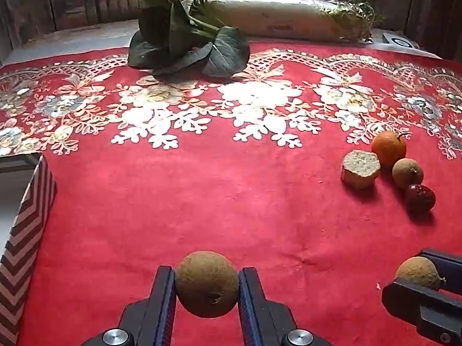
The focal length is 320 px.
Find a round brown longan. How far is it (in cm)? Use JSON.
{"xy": [208, 284], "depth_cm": 10.9}
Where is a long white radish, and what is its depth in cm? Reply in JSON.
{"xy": [288, 16], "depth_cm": 41.4}
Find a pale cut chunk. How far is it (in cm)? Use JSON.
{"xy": [360, 169], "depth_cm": 22.9}
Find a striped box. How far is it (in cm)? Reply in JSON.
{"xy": [20, 226], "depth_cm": 17.4}
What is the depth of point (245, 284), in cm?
10.8
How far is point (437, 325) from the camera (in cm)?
9.4
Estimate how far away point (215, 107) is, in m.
0.309
